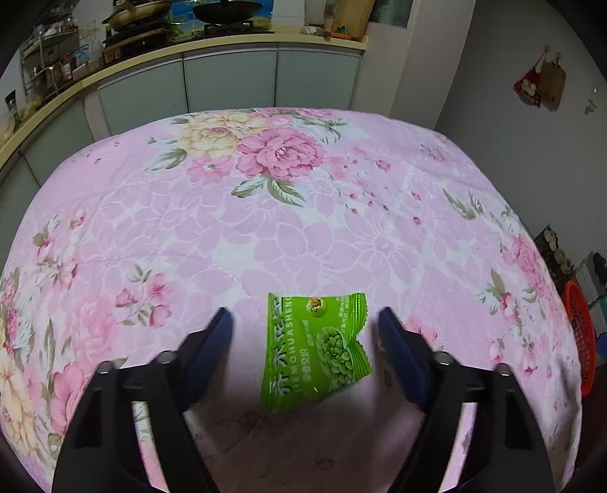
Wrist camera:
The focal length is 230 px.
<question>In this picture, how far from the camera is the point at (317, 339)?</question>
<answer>0.096 m</answer>
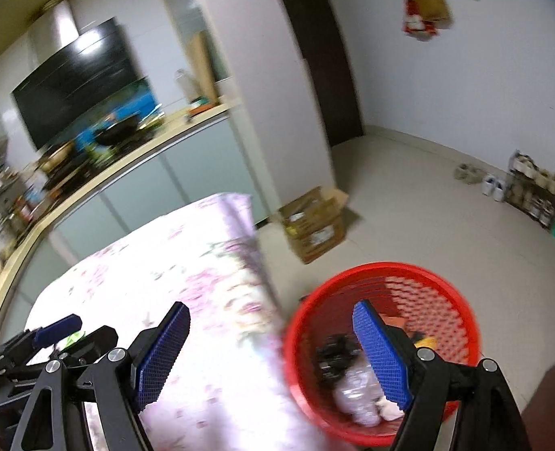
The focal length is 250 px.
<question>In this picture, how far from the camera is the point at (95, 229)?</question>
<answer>1.050 m</answer>
